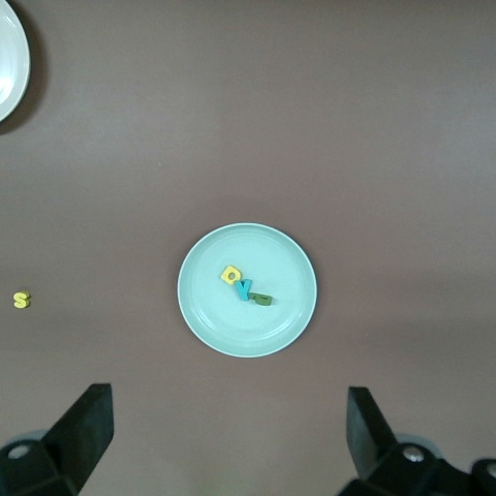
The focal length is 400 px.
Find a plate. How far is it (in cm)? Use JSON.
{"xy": [247, 330], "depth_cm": 60.3}
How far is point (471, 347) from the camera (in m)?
0.599
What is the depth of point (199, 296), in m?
0.595
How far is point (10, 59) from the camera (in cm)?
54.8
